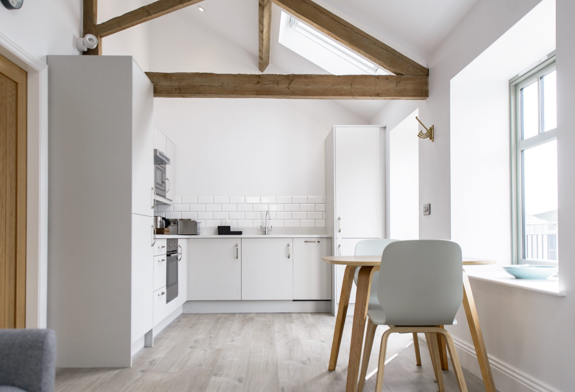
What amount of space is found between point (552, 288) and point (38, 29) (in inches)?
132

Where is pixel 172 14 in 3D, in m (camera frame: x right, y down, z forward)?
(-1.54, -2.42, 5.63)

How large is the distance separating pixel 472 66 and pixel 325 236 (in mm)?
2488

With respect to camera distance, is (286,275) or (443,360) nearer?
(443,360)

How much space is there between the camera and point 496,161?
3103 mm

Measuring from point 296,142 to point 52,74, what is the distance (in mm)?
3180

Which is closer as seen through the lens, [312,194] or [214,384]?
[214,384]

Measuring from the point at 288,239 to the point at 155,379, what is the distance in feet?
8.29

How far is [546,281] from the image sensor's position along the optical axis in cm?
240

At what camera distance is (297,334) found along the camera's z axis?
3.77m

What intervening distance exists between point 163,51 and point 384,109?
3011 millimetres

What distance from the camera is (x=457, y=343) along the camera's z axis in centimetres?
300

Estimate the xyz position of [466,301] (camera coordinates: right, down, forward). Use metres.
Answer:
(0.98, 0.58, 2.32)

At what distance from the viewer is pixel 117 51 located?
4.33 meters

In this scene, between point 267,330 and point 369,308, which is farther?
point 267,330

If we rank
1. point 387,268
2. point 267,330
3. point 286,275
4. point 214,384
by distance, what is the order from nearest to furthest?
point 387,268 → point 214,384 → point 267,330 → point 286,275

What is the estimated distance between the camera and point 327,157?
524cm

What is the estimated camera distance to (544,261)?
268 centimetres

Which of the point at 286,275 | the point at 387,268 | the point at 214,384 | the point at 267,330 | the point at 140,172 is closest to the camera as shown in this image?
the point at 387,268

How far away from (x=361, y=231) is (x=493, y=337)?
228 centimetres

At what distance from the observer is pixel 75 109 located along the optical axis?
9.41 feet

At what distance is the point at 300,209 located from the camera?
17.9 ft

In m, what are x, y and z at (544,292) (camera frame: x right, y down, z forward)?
(1.24, 0.46, 2.04)
